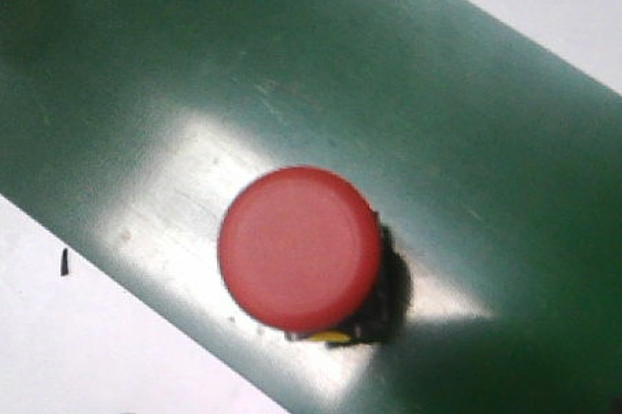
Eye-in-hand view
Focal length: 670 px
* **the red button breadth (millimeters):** 36
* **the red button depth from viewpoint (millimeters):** 149
